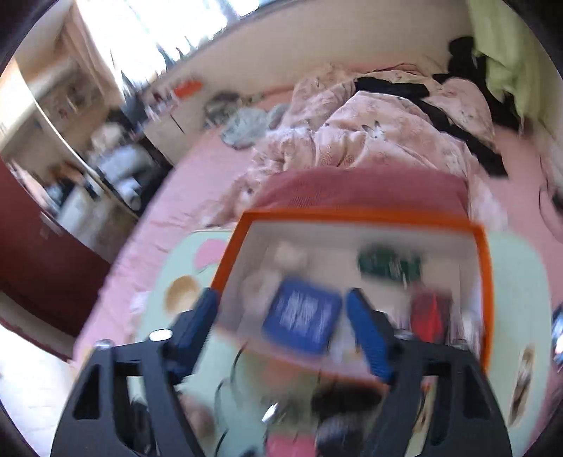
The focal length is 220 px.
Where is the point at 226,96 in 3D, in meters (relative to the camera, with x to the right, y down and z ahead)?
(-0.375, -0.957, 1.229)

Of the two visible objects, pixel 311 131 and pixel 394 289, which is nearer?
pixel 394 289

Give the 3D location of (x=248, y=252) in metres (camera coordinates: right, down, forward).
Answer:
(-0.036, 0.018, 0.234)

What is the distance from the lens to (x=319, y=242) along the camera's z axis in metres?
0.24

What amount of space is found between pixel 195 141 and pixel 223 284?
4.500 ft

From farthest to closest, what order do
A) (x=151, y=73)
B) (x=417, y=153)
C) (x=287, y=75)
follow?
(x=151, y=73) → (x=287, y=75) → (x=417, y=153)

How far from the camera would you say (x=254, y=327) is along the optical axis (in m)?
0.20

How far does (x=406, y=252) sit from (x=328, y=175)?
0.17 meters

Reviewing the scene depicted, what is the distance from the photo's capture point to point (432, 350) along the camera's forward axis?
2.31 inches

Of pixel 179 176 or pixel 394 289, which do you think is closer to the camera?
pixel 394 289

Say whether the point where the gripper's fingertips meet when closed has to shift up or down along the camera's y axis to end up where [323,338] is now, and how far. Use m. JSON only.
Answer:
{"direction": "down", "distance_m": 0.053}

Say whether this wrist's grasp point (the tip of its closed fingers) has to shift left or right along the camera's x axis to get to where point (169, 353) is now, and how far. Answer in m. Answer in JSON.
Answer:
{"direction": "left", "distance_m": 0.043}

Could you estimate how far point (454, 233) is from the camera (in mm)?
147

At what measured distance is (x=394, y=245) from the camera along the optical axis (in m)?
0.19

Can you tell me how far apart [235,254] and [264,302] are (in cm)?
5.8

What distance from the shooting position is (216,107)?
4.047 ft

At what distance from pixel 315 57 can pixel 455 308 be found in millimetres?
1324

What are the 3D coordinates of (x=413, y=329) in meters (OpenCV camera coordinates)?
(0.107, 0.075, 0.140)

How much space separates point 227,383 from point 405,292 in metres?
0.21

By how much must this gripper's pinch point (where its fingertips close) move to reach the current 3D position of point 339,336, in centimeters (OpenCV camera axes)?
(5.4, 5.9, 5.5)

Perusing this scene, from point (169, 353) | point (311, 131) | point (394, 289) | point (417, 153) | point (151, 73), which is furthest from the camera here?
point (151, 73)

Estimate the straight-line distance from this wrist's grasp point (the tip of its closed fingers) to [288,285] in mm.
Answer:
82

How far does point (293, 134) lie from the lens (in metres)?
0.46

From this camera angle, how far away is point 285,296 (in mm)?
204

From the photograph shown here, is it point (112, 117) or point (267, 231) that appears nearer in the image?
point (267, 231)

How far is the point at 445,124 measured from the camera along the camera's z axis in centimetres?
42.8

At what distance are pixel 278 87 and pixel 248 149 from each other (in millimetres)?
648
